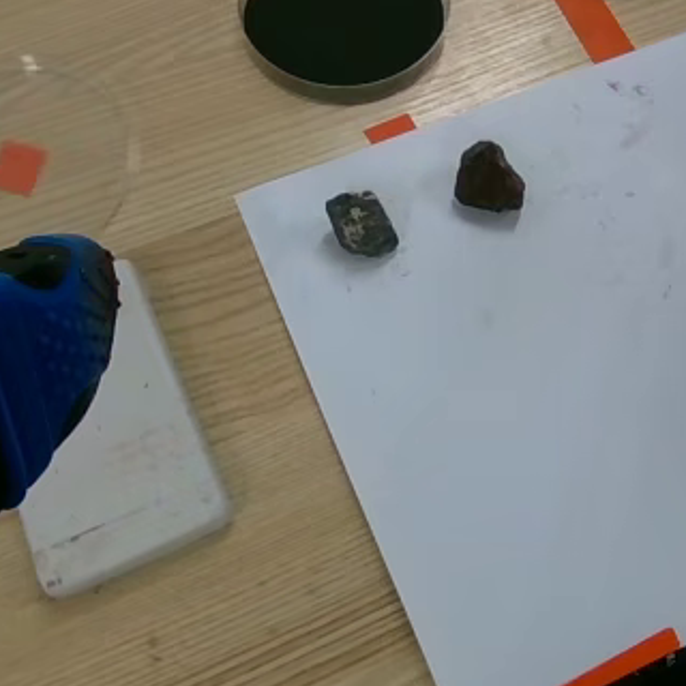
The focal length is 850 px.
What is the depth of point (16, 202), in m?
0.32
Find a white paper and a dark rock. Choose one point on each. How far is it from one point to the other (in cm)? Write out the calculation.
White paper: pixel (590, 459), depth ≈ 29.2 cm
Dark rock: pixel (363, 226), depth ≈ 30.2 cm
Difference in the image plane ≈ 11.4 cm
Depth difference = 30.2 - 29.2 = 1.0 cm
Straight-line distance = √(difference in the image plane² + depth difference²) = √(11.4² + 1.0²) = 11.4 cm
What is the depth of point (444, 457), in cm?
29.1
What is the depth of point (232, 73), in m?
0.35
